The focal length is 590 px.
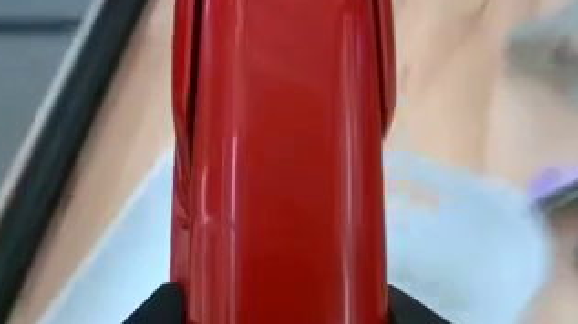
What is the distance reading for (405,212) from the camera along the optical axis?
0.281 metres

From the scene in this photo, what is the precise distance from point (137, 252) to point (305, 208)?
0.755ft

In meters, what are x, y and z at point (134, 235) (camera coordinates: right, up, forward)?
(-0.082, -0.039, 0.305)

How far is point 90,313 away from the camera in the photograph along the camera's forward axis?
28.4 cm

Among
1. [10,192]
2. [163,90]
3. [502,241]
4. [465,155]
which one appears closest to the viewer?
[502,241]

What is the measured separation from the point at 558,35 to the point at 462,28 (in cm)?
4.7

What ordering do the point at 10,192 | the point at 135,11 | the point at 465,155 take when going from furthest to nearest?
the point at 135,11 > the point at 10,192 > the point at 465,155

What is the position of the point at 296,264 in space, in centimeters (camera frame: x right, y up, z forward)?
(0.1, -1.5, 8.4)

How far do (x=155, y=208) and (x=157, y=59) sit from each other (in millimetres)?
110

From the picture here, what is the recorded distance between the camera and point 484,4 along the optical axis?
340mm

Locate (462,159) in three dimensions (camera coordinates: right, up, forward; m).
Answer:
(0.082, 0.001, 0.290)

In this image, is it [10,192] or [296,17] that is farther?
[10,192]

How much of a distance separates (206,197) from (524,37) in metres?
0.278

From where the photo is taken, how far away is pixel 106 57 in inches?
14.63

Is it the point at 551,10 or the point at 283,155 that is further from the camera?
the point at 551,10

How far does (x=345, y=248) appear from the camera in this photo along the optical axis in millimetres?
86

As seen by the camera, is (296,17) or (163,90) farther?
(163,90)

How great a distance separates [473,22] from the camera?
0.335 meters

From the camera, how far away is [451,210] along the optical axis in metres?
0.277

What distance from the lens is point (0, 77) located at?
1.746m

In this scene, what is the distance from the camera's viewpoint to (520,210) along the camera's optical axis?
0.270 m
